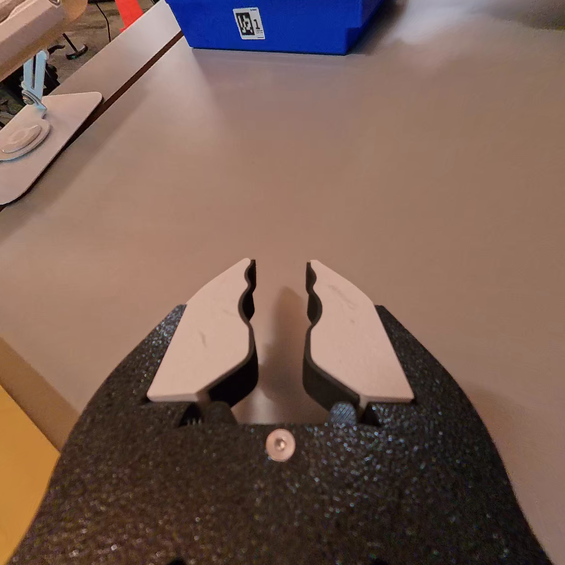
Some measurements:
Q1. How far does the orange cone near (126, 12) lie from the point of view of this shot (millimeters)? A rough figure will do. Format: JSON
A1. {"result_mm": 2323}

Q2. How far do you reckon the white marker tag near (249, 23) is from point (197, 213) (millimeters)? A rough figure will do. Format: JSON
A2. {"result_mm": 274}

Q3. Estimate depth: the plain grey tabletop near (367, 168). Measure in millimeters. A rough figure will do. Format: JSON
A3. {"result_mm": 211}

